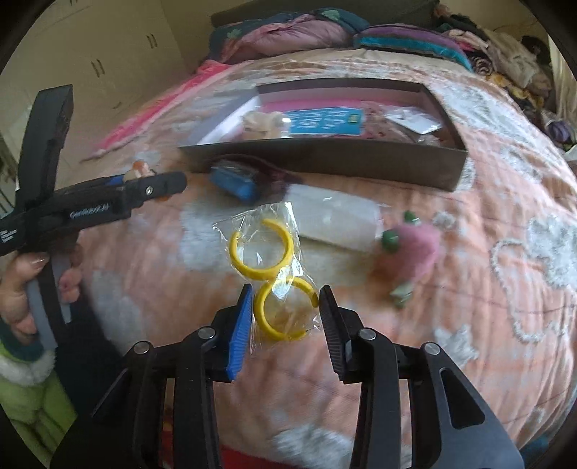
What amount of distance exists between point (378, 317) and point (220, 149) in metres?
0.203

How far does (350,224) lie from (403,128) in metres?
0.100

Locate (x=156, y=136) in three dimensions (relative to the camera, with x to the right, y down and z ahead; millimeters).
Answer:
(-310, -238, 421)

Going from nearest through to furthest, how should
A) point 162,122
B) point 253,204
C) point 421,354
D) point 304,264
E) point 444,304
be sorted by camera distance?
point 421,354, point 444,304, point 304,264, point 253,204, point 162,122

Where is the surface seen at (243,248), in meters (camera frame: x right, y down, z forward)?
(-0.025, 0.007, 0.128)

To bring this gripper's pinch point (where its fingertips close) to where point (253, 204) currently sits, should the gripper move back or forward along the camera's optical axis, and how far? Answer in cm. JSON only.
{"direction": "forward", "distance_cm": 6.5}

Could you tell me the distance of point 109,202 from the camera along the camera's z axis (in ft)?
0.326

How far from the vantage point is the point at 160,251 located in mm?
189

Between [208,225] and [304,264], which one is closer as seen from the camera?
[304,264]

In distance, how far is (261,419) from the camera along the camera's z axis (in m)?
0.102

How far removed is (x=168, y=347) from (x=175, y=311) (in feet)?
0.298

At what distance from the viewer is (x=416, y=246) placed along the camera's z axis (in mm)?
111

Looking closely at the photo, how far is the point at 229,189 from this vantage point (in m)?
0.183

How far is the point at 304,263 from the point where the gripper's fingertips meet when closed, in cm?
3.0

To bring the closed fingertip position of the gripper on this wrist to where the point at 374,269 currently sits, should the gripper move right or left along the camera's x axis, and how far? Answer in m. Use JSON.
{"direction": "right", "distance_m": 0.057}

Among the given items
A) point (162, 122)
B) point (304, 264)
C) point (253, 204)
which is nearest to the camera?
point (304, 264)

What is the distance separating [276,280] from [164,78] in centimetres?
299.7

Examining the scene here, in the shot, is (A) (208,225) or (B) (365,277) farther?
(A) (208,225)

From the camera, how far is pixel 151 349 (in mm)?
64

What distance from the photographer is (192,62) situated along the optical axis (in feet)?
6.517

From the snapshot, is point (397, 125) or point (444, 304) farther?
point (397, 125)

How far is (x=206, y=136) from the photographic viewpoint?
271 millimetres

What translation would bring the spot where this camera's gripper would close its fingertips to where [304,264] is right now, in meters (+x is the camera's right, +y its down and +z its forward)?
(0.011, -0.017, 0.022)

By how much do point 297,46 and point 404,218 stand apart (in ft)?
4.440

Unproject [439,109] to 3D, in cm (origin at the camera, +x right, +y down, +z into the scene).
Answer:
(18.4, -15.4, 18.8)

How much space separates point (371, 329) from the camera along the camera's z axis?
0.257 feet

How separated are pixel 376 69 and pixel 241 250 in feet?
2.062
